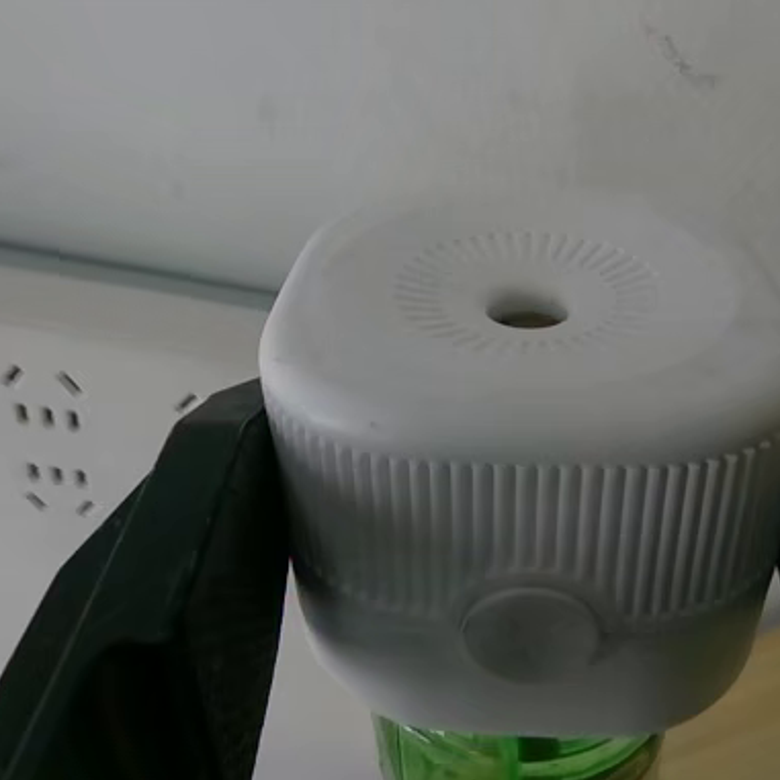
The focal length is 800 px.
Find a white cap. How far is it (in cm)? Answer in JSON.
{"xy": [537, 398], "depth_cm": 6.8}
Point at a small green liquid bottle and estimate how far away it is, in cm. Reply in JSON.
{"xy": [426, 764], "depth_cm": 10.1}
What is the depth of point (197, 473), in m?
0.07
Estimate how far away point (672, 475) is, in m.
0.07
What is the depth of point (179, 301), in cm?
18.7
